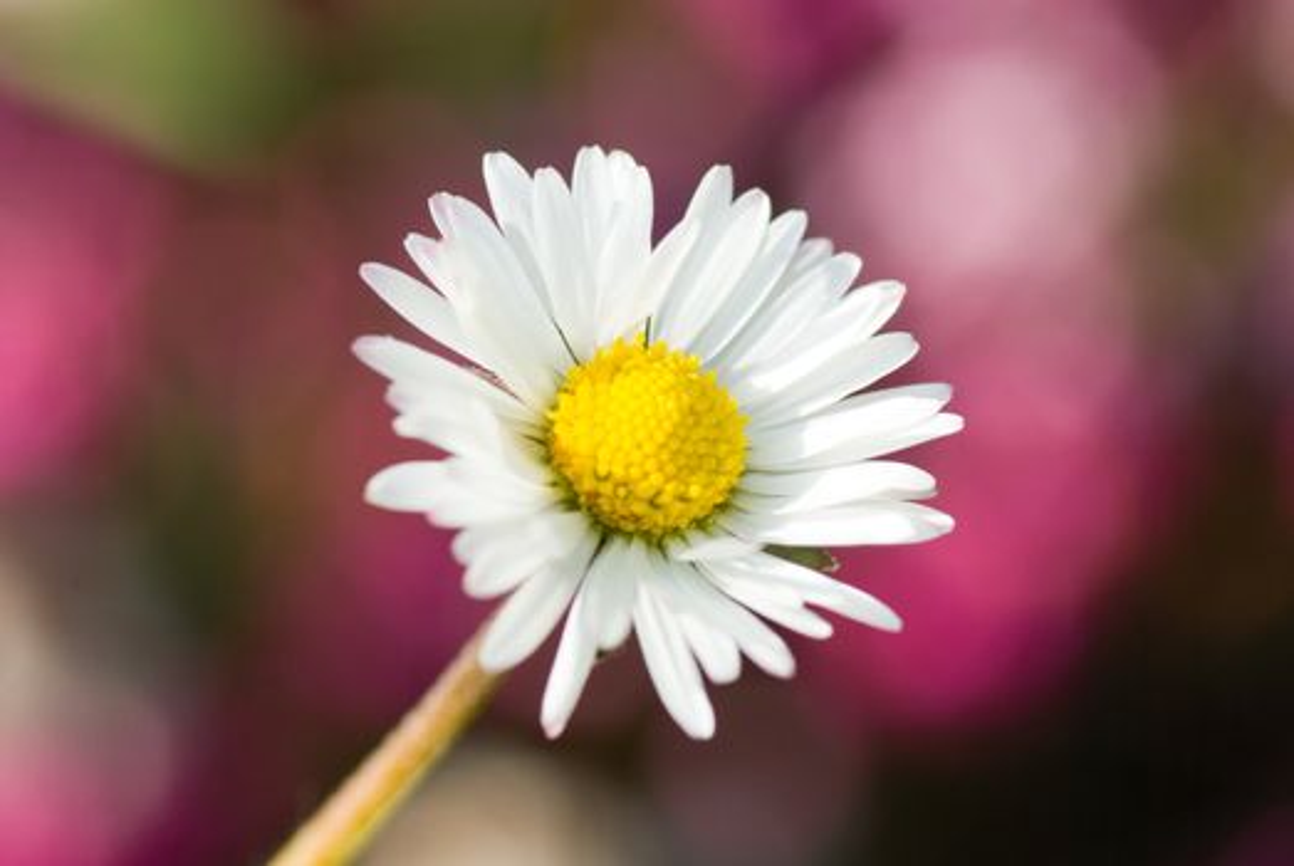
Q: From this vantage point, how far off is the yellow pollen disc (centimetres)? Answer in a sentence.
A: Looking through the camera, the yellow pollen disc is about 10.8 cm away.
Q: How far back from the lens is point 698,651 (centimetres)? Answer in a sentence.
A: The distance between the camera and point 698,651 comes out to 9.8 cm.
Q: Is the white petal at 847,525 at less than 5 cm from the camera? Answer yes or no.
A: no
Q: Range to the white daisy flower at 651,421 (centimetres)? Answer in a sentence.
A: The camera is separated from the white daisy flower at 651,421 by 10.8 cm.
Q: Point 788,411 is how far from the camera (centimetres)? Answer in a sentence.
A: The distance between the camera and point 788,411 comes out to 11.2 cm.
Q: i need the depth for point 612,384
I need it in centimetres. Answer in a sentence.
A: Point 612,384 has a depth from the camera of 11.1 cm.
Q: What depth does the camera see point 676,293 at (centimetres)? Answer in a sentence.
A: Point 676,293 appears at a camera distance of 11.2 cm.
